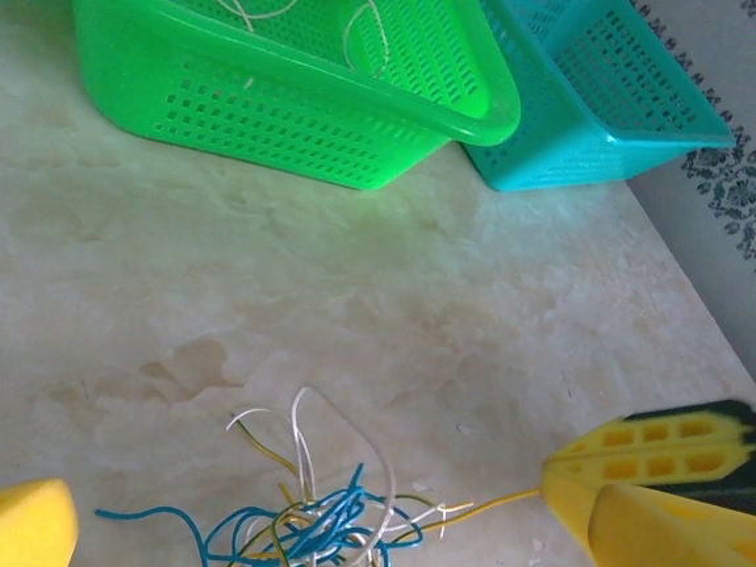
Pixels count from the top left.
Query: To grab the bright green perforated plastic basket located at (176, 71), do I steer left or right?
Result: left
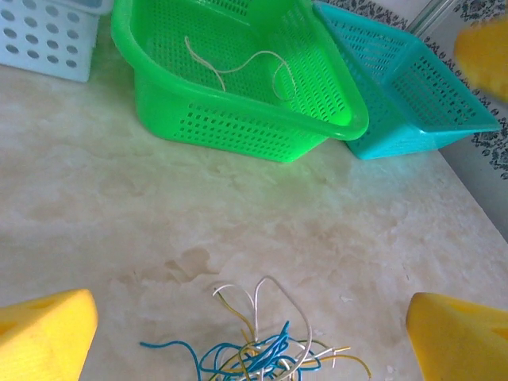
Query: To grab the bright green perforated plastic basket located at (182, 103), do I steer left or right?
Result: left
